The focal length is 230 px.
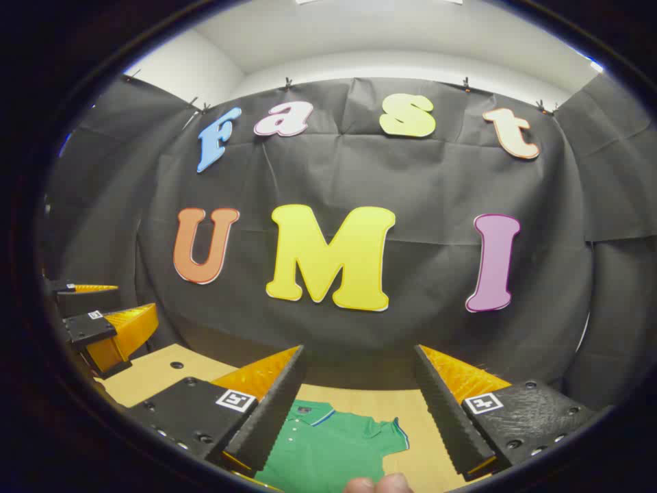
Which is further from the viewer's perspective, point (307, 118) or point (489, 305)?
point (307, 118)

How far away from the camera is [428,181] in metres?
0.59

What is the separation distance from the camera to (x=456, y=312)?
1.594ft

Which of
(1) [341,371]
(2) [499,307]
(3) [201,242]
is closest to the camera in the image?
(2) [499,307]

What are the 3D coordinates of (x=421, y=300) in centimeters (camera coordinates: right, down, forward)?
(23.8, 15.9, 51.3)

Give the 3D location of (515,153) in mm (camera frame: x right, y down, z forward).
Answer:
(682, -420, 524)

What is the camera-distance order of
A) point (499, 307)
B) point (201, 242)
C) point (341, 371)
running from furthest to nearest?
point (201, 242) > point (341, 371) > point (499, 307)

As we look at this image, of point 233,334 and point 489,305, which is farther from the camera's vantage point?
point 233,334

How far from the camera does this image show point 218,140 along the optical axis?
2.628 ft

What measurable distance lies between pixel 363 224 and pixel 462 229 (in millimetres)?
286

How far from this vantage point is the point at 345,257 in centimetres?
57.9

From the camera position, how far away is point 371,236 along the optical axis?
57.5cm

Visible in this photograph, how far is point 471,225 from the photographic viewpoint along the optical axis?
523 millimetres

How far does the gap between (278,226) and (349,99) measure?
65.7cm

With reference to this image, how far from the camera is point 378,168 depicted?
62.7 cm

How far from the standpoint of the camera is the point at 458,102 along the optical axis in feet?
2.09

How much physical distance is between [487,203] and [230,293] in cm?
85.5

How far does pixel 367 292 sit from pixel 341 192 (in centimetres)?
33.4

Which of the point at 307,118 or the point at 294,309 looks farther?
the point at 307,118

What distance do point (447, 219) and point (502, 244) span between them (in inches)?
7.45

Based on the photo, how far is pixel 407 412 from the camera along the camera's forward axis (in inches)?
16.92

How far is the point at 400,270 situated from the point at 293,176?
459 millimetres

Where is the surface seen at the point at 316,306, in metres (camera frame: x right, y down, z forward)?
(-0.036, 0.183, 0.575)
